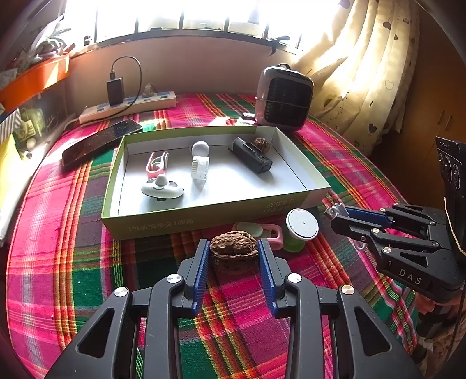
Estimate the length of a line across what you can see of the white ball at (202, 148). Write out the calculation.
True size ~ 2.4 cm
Endpoints: (191, 148), (209, 149)
Size in the image = sqrt((209 - 191)**2 + (149 - 148)**2) = 18 px
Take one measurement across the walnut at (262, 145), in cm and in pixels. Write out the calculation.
True size ~ 2.8 cm
Endpoints: (255, 137), (268, 151)
Size in the image = sqrt((268 - 255)**2 + (151 - 137)**2) = 19 px
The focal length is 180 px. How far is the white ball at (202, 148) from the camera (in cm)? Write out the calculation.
Depth = focal length * true size / size in the image = 180 * 2.4 / 18 = 24.0 cm
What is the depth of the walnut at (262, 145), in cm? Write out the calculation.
Depth = focal length * true size / size in the image = 180 * 2.8 / 19 = 26.5 cm
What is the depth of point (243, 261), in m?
0.10
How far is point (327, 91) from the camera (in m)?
0.55
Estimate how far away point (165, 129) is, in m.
0.22
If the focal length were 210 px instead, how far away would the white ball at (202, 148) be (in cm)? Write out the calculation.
Depth = focal length * true size / size in the image = 210 * 2.4 / 18 = 28.0 cm
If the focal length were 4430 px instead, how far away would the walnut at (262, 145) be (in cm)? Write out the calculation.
Depth = focal length * true size / size in the image = 4430 * 2.8 / 19 = 652.8 cm
